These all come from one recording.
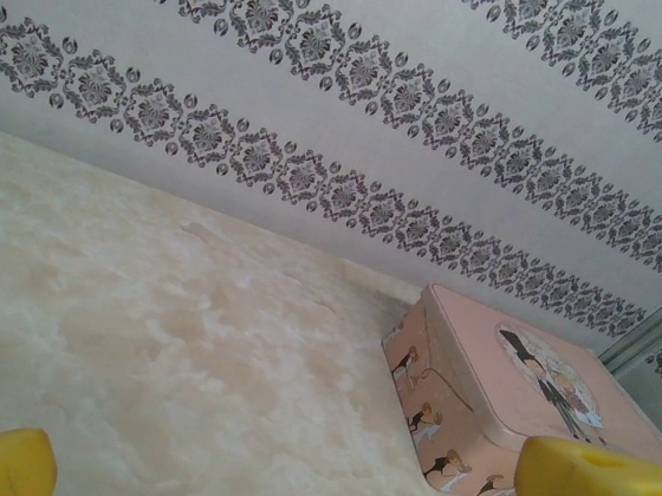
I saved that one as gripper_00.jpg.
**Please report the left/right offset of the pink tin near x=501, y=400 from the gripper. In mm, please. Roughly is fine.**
right by 166

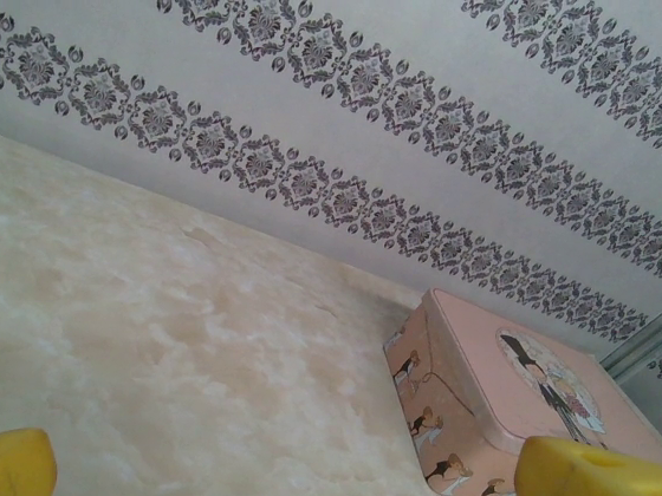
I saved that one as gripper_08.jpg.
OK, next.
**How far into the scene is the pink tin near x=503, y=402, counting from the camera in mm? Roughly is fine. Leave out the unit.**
360

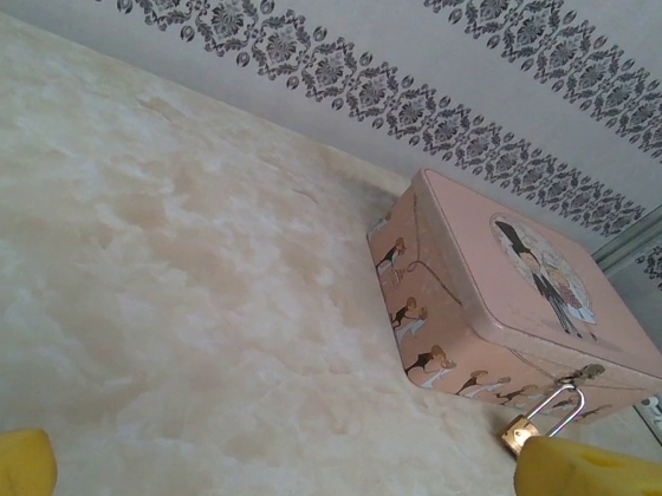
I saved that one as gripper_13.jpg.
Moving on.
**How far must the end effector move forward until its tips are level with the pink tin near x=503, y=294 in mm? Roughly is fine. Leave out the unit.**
228

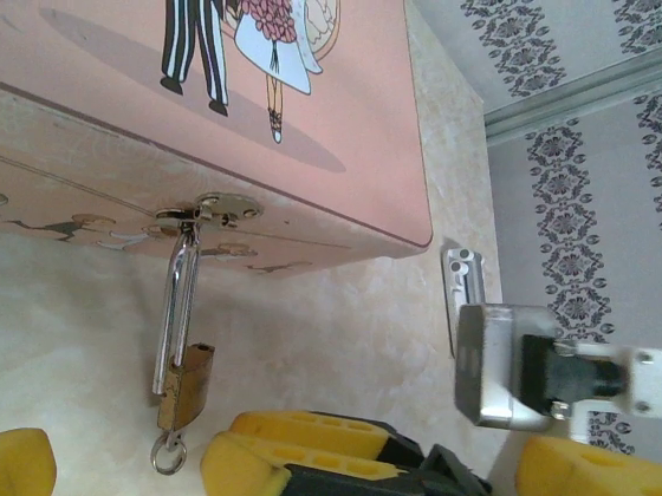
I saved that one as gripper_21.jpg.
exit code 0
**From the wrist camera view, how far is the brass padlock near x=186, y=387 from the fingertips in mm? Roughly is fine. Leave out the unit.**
94

